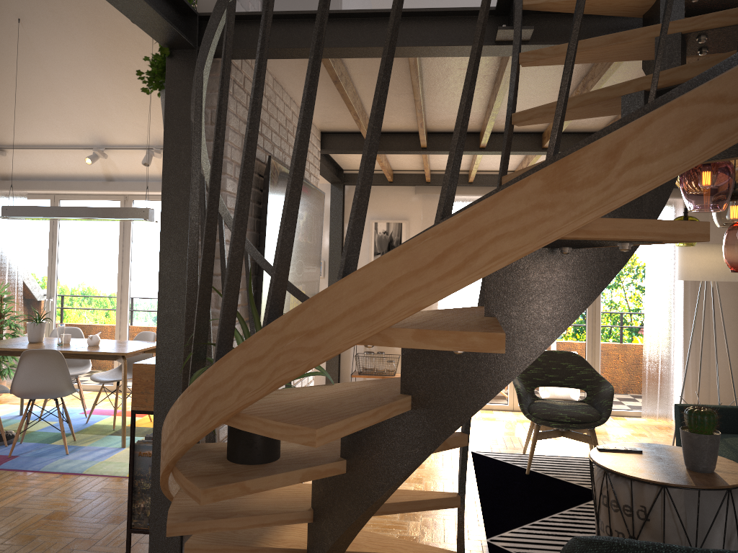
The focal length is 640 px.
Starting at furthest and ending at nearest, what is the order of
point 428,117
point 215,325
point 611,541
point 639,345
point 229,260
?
point 639,345 → point 428,117 → point 215,325 → point 229,260 → point 611,541

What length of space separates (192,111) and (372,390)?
3.47 feet

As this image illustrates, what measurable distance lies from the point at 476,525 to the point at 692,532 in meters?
1.21

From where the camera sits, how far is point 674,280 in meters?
6.40

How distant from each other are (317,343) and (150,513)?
170cm

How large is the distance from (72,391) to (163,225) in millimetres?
2883

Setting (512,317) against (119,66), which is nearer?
(512,317)

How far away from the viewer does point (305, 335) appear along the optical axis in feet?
4.47

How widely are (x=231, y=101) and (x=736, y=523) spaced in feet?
9.10

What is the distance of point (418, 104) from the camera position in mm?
3537

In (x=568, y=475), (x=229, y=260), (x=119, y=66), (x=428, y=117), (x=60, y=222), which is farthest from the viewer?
(x=60, y=222)

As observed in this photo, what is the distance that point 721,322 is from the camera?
6351 millimetres

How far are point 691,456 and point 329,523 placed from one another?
174 centimetres

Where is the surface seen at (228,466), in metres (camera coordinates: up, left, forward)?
(-0.62, 0.40, 1.82)

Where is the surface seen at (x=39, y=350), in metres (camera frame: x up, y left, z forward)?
(-0.74, 2.40, 4.65)

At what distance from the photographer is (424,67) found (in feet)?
10.7

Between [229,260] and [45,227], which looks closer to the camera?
[229,260]

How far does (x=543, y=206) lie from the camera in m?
1.22

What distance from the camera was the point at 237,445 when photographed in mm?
1851

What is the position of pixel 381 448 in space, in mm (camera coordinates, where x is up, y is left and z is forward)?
(-566, -36, 1816)

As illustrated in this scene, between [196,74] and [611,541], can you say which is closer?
[611,541]

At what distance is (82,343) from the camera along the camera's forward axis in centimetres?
559

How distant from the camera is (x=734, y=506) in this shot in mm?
2630
